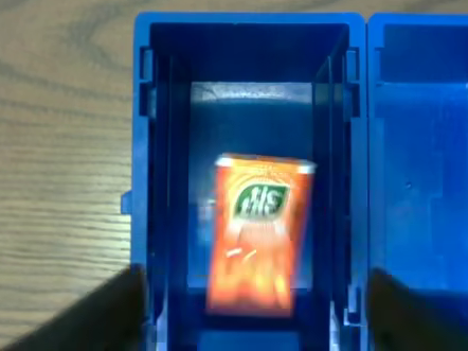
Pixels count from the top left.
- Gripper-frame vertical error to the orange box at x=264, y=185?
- down 0.020 m
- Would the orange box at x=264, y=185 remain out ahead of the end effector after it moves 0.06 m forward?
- yes
